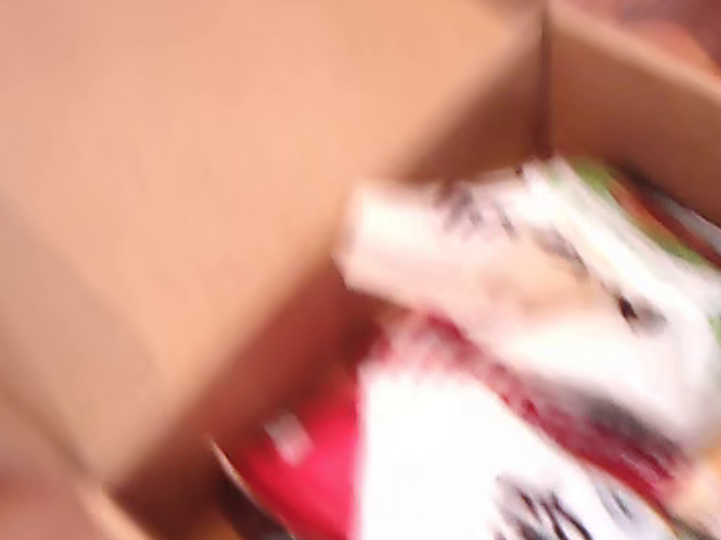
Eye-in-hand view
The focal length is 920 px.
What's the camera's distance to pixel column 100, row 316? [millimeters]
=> Roughly 259 millimeters from the viewpoint.
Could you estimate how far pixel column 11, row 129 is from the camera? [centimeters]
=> It's roughly 27.8 centimeters from the lens.
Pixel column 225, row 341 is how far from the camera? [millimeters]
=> Roughly 258 millimeters.
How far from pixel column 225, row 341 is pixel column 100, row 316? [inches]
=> Roughly 1.4 inches.
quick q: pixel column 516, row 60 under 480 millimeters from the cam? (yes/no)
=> yes
